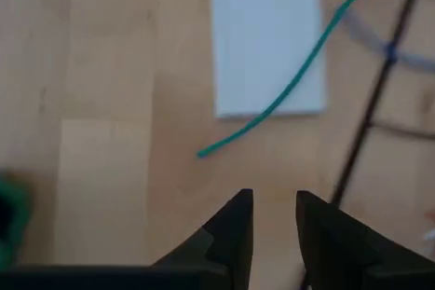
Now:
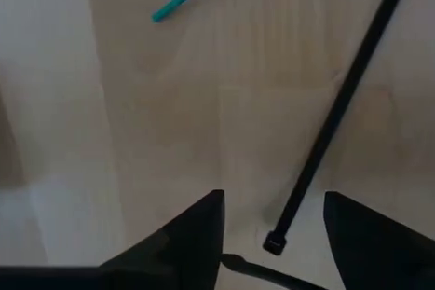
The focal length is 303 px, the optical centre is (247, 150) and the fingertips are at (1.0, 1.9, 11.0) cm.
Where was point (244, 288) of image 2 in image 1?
out of view
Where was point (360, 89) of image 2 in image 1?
[343, 206]
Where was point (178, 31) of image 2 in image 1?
[213, 164]
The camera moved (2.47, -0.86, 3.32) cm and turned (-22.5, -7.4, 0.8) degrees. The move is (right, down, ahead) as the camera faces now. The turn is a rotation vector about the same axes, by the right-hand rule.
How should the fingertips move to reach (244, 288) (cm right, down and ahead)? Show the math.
Same point in image 1: out of view, so can't triangulate
Estimated depth ≈ 13.0 cm
Right of the camera = (x - centre x) · depth / focal length = (244 - 247) · 13.0 / 303 = -0.1 cm
Down from the camera = (y - centre y) · depth / focal length = (288 - 150) · 13.0 / 303 = 5.9 cm
Offset = (right, down, depth) - fingertips = (-0.1, 5.9, 13.0) - (1.0, 1.9, 11.0) = (-1.1, 4.0, 2.0) cm
If I closed now, would that point be between the fingertips? no
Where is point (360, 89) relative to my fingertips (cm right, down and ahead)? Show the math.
Same point in image 1: (343, 206)
Lens distortion: small
Without the rotation = (343, 206) rotated by (22.5, 7.4, -0.8) degrees = (389, 83)
Shift in x = 389 - 360 = 29 px
Pixels from centre = 389 - 247 = 142 px
Depth = (focal length · move right - pixels from centre · move ahead) / shift = (303 · 2.47 - 142 · 3.32) / 29 = (748.41 - 471.44) / 29 = 276.97 / 29 = 9.6 cm
Right of the camera = (x - centre x) · depth / focal length = (360 - 247) · 9.6 / 303 = 3.6 cm
Down from the camera = (y - centre y) · depth / focal length = (89 - 150) · 9.6 / 303 = -1.9 cm
Offset = (right, down, depth) - fingertips = (3.6, -1.9, 9.6) - (1.0, 1.9, 11.0) = (2.6, -3.8, -1.4) cm
If I closed now, would that point be between the fingertips? no
